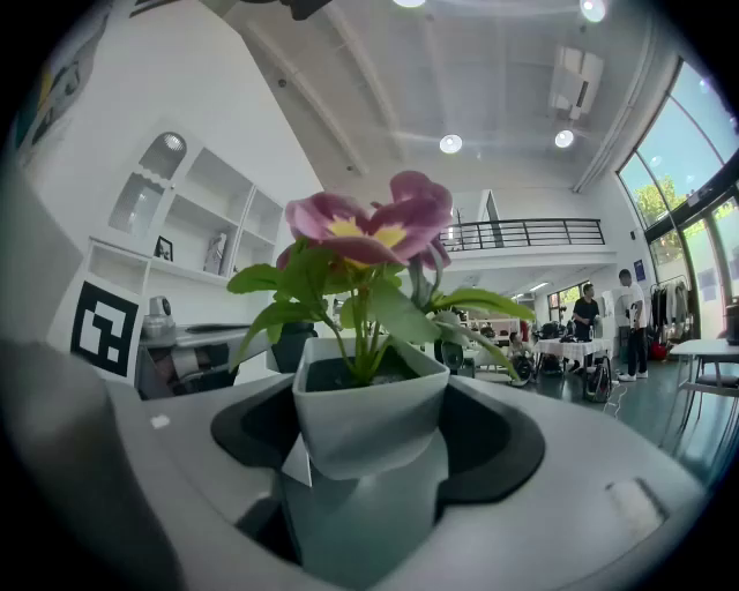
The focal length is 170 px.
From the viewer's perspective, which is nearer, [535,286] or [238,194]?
[238,194]

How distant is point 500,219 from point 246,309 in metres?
5.70

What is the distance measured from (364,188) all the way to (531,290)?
631.5 cm

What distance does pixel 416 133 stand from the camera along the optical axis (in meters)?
3.33

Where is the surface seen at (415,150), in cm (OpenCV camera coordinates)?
(113.1, -376.2, 378.1)

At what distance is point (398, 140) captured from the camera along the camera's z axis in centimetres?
359.1

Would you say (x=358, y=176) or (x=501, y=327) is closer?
(x=501, y=327)

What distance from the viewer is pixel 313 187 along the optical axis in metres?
1.83

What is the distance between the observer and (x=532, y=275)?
11.812 feet

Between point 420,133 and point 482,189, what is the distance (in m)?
2.41

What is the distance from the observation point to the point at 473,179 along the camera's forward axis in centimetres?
402.2

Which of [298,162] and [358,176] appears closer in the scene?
[298,162]

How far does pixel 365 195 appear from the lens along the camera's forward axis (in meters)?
5.40

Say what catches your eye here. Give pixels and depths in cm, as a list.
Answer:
- upright white pot [368,418]: 7.3 cm

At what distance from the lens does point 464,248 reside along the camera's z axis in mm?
4296

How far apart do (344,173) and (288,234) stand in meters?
4.78

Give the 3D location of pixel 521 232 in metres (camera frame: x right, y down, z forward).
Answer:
(3.843, -1.561, 3.554)

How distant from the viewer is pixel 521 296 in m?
4.62
